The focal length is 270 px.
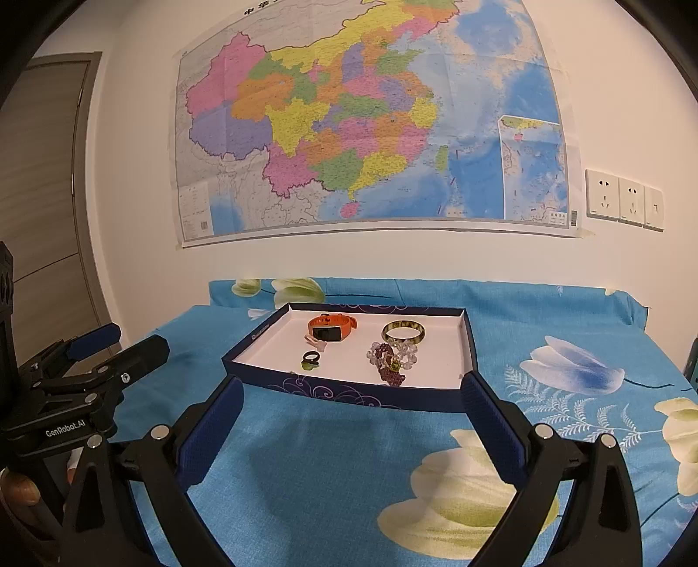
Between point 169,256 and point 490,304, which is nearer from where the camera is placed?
point 490,304

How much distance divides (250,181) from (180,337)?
350 mm

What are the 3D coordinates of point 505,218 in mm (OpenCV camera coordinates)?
(265, -142, 387)

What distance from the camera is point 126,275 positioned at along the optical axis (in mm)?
816

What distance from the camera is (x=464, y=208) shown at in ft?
1.327

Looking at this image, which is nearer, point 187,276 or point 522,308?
point 522,308

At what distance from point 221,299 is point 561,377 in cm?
68.7

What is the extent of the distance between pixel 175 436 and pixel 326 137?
1.634 ft

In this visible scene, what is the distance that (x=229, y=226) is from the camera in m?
0.563

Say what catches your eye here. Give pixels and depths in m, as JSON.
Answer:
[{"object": "tray", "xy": [345, 393], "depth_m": 0.258}]

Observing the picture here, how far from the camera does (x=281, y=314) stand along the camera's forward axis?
0.441 metres

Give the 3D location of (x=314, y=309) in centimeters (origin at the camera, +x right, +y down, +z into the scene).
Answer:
(-6.1, 1.3, 44.9)

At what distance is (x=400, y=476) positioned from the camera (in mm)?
176

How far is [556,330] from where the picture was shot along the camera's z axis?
0.328 m

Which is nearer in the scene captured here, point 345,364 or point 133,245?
point 345,364

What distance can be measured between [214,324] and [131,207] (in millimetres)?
679

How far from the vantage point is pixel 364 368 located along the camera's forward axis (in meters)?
0.317

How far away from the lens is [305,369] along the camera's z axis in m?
0.323
